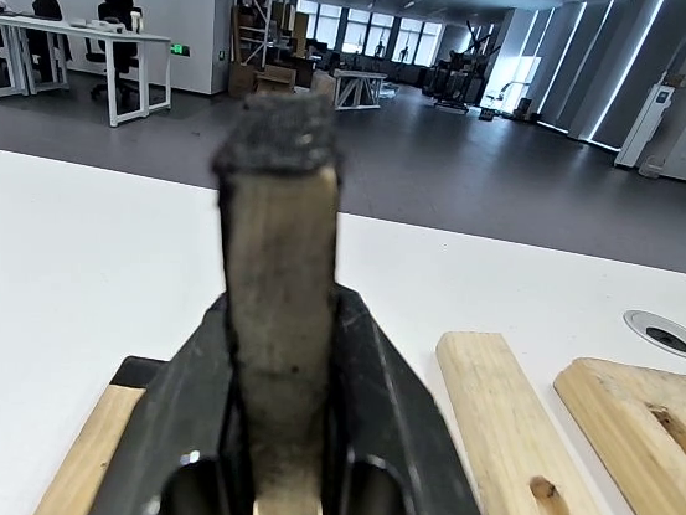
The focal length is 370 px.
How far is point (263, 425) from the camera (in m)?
0.063
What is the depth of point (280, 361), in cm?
5.8
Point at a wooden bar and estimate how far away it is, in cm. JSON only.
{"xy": [278, 223], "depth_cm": 4.9}
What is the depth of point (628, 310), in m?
0.271
